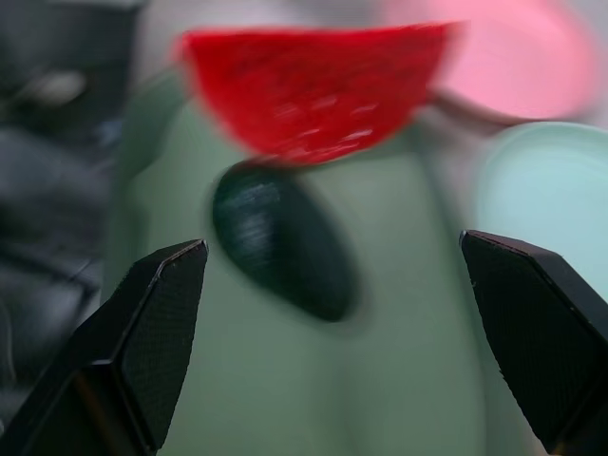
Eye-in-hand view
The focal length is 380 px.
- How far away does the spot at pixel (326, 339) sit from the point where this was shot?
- 18.6 cm
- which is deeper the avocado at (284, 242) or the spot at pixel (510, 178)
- the spot at pixel (510, 178)
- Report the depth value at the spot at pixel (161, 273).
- 7.1 cm
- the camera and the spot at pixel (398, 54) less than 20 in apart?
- yes
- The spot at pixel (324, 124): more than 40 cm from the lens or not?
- no
